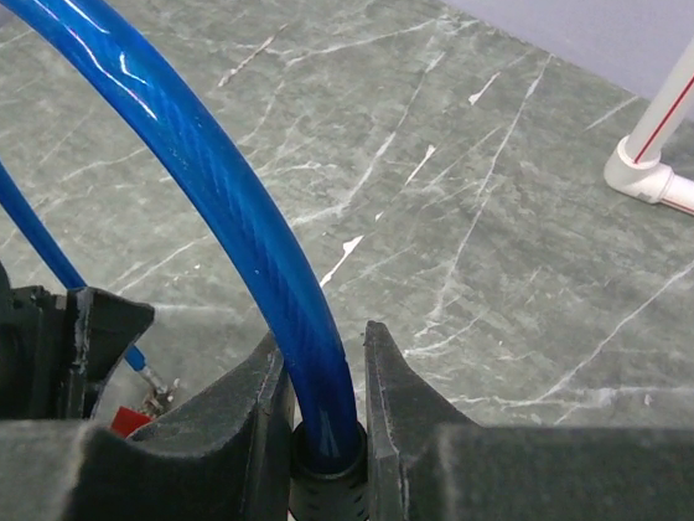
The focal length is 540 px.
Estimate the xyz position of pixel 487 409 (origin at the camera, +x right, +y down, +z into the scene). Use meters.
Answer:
(0.107, 0.114, 0.407)

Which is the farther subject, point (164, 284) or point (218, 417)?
point (164, 284)

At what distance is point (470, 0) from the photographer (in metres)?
0.557

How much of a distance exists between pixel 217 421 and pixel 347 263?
0.389 metres

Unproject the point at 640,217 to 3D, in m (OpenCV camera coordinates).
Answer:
(0.252, -0.037, 0.457)

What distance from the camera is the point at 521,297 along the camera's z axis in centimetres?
44.0

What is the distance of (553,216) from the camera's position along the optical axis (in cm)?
46.5

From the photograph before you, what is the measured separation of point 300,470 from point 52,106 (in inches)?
23.12

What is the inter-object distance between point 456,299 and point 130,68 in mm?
387

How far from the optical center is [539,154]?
490 mm

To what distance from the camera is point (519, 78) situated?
52.7 cm

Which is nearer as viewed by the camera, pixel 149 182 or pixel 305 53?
pixel 149 182

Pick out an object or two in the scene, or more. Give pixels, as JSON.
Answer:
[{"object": "blue cable", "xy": [193, 143]}]

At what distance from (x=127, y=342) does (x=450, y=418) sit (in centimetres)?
34.6

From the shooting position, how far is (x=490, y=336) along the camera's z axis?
16.88 inches

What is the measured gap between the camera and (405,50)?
55.5cm

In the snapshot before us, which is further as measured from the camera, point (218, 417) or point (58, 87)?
point (58, 87)

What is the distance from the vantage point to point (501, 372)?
417 millimetres
